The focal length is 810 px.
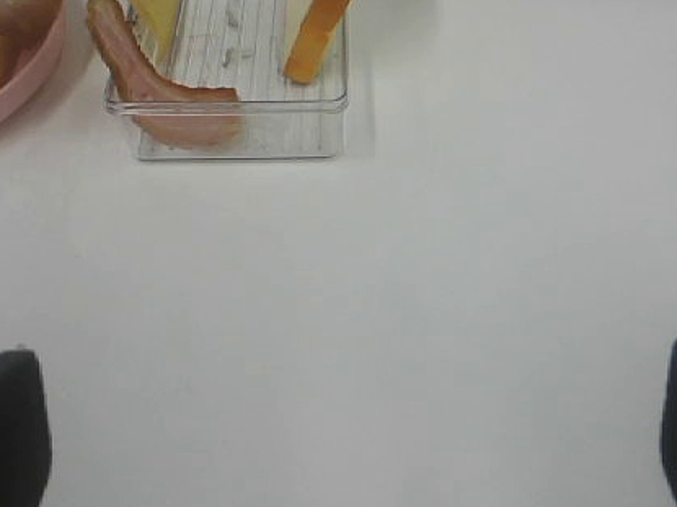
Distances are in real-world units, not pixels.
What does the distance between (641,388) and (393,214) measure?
15.3 centimetres

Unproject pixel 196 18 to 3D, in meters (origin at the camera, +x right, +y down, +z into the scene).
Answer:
(-0.098, -0.162, 0.554)

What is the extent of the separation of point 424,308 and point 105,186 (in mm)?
196

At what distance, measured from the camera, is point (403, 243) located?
0.439 metres

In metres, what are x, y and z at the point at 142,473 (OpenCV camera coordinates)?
(-0.085, 0.095, 0.366)

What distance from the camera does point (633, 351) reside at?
0.398 meters

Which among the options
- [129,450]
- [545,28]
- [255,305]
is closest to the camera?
[129,450]

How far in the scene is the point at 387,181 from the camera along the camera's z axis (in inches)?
18.34

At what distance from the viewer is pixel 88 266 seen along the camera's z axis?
1.422ft

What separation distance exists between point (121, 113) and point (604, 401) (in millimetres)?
285

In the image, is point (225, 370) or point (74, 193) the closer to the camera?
point (225, 370)

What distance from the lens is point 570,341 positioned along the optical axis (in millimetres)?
402

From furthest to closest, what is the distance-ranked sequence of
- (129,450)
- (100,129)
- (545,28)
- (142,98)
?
(545,28), (100,129), (142,98), (129,450)

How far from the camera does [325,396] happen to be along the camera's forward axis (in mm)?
386

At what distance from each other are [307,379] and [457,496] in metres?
0.086

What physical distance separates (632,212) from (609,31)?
16.0 centimetres

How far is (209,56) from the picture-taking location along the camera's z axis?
1.740 ft

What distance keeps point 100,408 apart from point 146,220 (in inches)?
4.35

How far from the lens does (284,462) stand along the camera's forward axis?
36.8 cm

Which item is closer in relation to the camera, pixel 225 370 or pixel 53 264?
pixel 225 370

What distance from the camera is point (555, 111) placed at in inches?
19.60

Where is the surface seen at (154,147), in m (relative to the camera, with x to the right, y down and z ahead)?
(-0.107, -0.062, 0.474)

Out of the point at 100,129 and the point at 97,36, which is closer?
the point at 97,36
